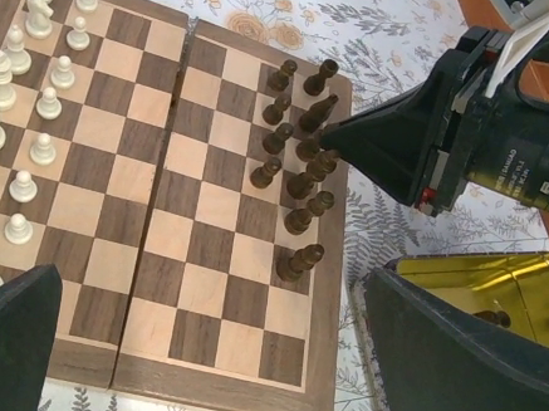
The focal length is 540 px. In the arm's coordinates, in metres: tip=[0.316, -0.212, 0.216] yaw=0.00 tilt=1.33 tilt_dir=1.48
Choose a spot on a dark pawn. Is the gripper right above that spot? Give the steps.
Dark pawn: at (315, 82)
Going straight down, the gripper lands at: (107, 375)
Error right in the picture ≈ 0.141 m
Error up in the picture ≈ 0.235 m
Picture right, in the arm's axes = (cos(yaw), sin(yaw)) = (cos(0.00), sin(0.00)) = (1.000, 0.000)
Picture up, in the arm's axes = (-sin(yaw), cos(yaw)) = (0.000, 1.000)
Move = error right × picture right + error up × picture up = 0.141 × (1.000, 0.000) + 0.235 × (0.000, 1.000) = (0.141, 0.235) m
New position = tip + move = (0.316, -0.212) + (0.141, 0.235) = (0.457, 0.023) m
Distance to move = √(0.141² + 0.235²) = 0.274 m
Lined up (within 0.02 m)? 0.274 ≥ 0.02, so no
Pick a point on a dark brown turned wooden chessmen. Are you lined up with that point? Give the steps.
Dark brown turned wooden chessmen: at (293, 264)
Going straight down, the gripper lands at: (107, 375)
Error right in the picture ≈ 0.112 m
Error up in the picture ≈ 0.076 m
Picture right, in the arm's axes = (cos(yaw), sin(yaw)) = (cos(0.00), sin(0.00)) = (1.000, 0.000)
Picture up, in the arm's axes = (-sin(yaw), cos(yaw)) = (0.000, 1.000)
Move = error right × picture right + error up × picture up = 0.112 × (1.000, 0.000) + 0.076 × (0.000, 1.000) = (0.112, 0.076) m
New position = tip + move = (0.316, -0.212) + (0.112, 0.076) = (0.428, -0.136) m
Distance to move = √(0.112² + 0.076²) = 0.135 m
Lined up (within 0.02 m)? 0.135 ≥ 0.02, so no
